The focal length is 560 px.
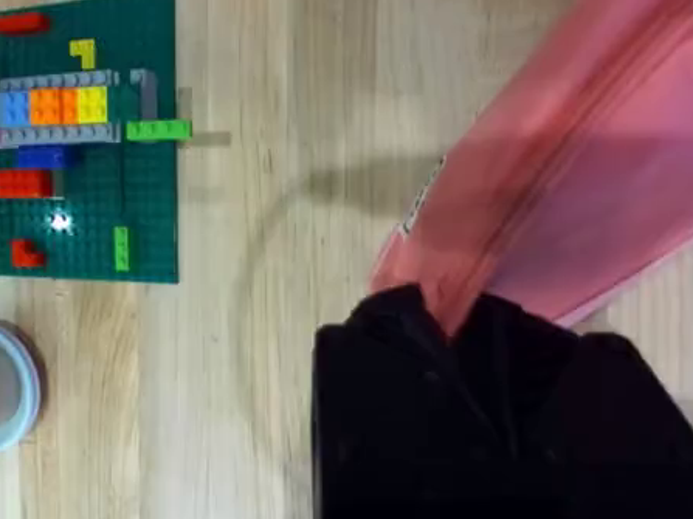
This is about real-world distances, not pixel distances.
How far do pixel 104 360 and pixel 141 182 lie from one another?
4.29 inches

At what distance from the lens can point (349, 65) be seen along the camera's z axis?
27.8cm

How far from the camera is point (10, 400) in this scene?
12.56 inches

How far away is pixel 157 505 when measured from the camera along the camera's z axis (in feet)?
1.063

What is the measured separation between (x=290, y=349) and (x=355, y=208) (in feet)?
0.268

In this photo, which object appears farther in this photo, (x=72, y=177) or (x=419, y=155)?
(x=72, y=177)

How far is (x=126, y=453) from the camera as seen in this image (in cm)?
32.6

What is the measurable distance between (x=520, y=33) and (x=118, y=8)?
0.211 m

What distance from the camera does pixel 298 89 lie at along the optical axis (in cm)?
28.5

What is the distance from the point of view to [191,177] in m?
0.303

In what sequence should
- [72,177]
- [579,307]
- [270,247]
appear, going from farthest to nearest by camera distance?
[72,177] → [270,247] → [579,307]

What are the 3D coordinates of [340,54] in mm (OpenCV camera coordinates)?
(-3, -101, 279)

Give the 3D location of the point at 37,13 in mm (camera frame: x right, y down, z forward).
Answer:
(-180, -144, 317)

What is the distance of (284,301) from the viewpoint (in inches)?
11.63

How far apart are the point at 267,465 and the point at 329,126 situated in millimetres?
183

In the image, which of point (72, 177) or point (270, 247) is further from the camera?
point (72, 177)

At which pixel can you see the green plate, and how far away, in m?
(149, 192), 0.306 m

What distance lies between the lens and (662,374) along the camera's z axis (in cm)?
25.6

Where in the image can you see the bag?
(585, 160)
